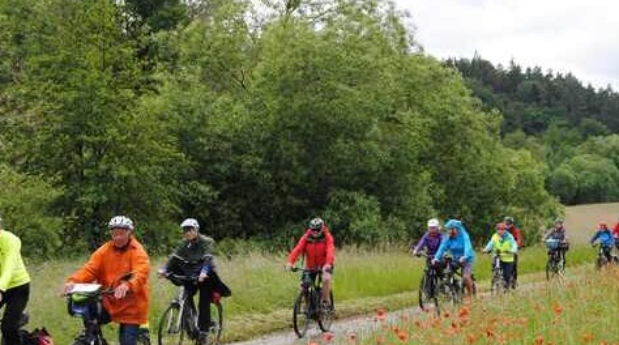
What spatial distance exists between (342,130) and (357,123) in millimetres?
568

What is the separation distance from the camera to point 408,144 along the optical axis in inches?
1480

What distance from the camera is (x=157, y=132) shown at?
26.2m

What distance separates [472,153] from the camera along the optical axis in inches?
1727

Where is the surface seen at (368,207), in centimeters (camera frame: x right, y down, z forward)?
(215, 125, 3420)

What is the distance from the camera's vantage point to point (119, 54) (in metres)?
25.8

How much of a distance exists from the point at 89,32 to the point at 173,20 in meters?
23.6

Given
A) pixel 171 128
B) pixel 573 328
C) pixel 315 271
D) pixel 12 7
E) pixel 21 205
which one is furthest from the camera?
pixel 12 7

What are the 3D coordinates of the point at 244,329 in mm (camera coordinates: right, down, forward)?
(-1107, 2695, 16143)

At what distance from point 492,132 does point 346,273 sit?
1043 inches

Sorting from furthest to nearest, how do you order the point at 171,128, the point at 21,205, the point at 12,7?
the point at 12,7
the point at 171,128
the point at 21,205

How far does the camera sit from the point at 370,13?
154 feet

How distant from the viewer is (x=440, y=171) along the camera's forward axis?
43.8 m

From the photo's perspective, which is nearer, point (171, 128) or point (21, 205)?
point (21, 205)

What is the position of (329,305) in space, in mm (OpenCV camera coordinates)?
(351, 2298, 16335)

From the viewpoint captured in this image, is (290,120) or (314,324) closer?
(314,324)

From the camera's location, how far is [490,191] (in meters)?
44.2

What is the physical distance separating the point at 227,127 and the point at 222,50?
6838mm

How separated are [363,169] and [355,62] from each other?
3.92 metres

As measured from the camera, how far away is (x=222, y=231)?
113 feet

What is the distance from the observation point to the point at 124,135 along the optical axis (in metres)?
25.3

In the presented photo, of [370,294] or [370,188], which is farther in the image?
[370,188]

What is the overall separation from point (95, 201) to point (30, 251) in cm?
392
